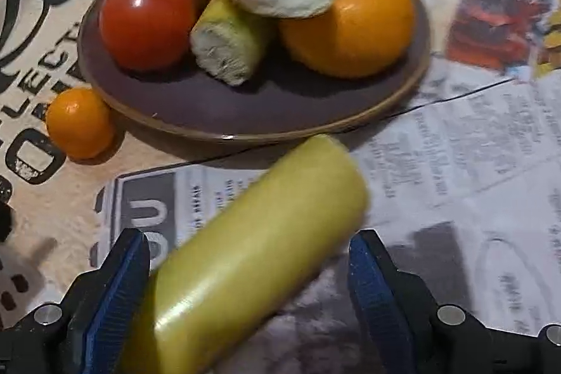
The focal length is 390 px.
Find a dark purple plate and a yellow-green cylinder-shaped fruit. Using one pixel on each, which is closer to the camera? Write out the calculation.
Dark purple plate: at (258, 109), depth ≈ 17.2 cm
Yellow-green cylinder-shaped fruit: at (252, 268), depth ≈ 11.3 cm
Compare the depths: 11.3 < 17.2
Answer: yellow-green cylinder-shaped fruit
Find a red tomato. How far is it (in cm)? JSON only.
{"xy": [148, 24], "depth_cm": 16.3}
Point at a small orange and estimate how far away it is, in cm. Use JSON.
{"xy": [81, 122], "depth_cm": 16.3}
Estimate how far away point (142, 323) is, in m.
0.104
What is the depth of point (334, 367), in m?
0.116
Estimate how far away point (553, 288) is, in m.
0.115
